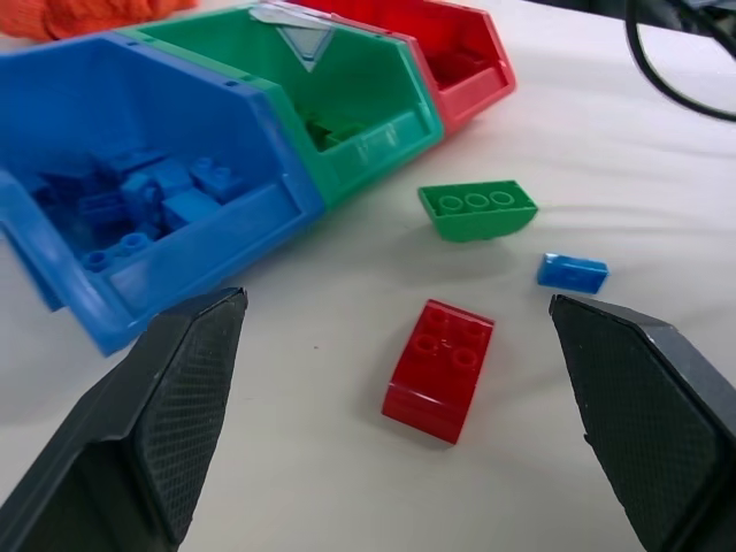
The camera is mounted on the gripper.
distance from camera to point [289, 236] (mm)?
Its depth is about 219 mm.
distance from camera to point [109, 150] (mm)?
Its depth is about 267 mm.
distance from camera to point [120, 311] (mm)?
Its depth is about 171 mm.
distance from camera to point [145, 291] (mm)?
Its depth is about 177 mm.
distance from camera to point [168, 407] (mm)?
Its depth is about 65 mm.
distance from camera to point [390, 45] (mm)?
Its depth is about 292 mm.
